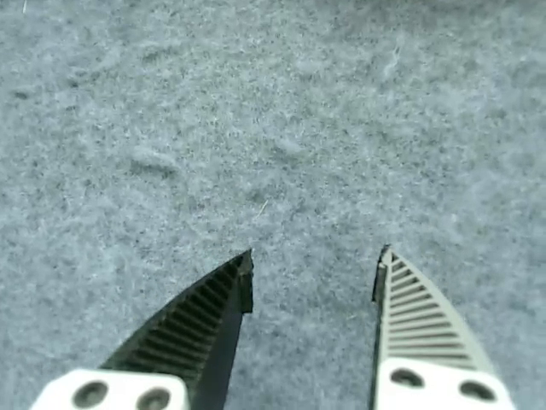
Question: Is point (455, 93) more distant from the camera than 0.09 m?
a. No
b. Yes
Answer: b. Yes

Question: What depth does the camera see point (31, 94) at?
a. 0.34 m
b. 0.16 m
Answer: b. 0.16 m

Question: Distance, point (496, 217) to point (27, 43)?
a. 0.20 m
b. 0.12 m
Answer: a. 0.20 m

Question: Estimate the camera's range to point (496, 217).
a. 0.03 m
b. 0.27 m
c. 0.13 m
d. 0.06 m
Answer: c. 0.13 m

Question: Measure the straight-line distance from point (98, 298) to point (83, 277). (in m) Roughly is fine.
Answer: 0.01 m

